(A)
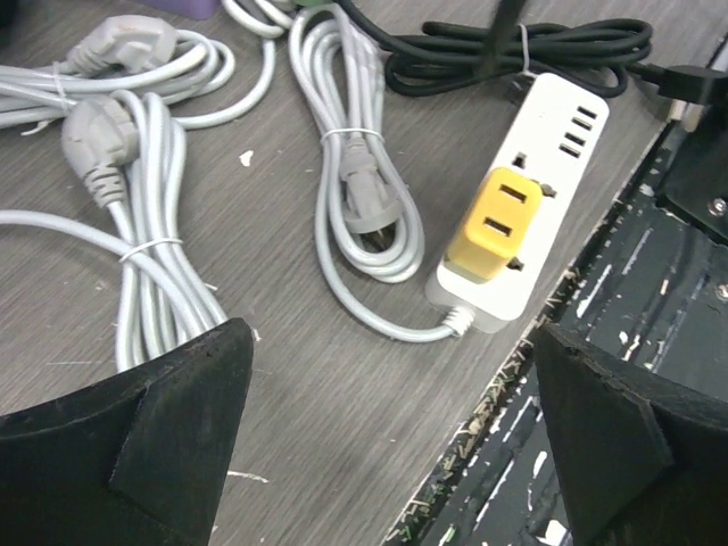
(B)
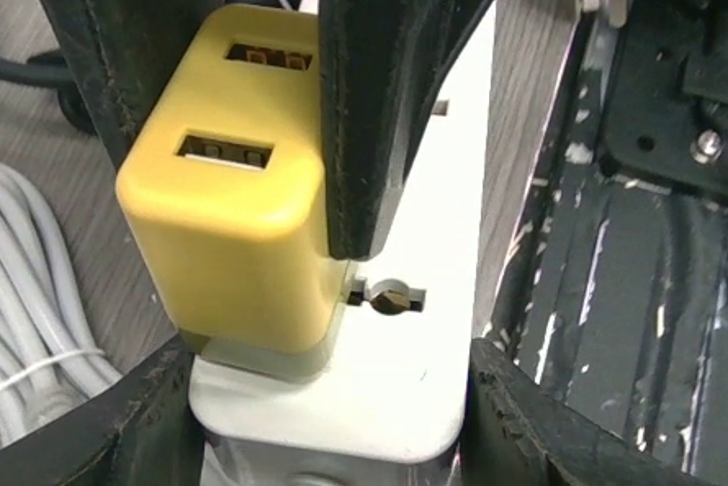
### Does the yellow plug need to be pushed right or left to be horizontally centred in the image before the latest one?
left

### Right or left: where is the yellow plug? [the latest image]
left

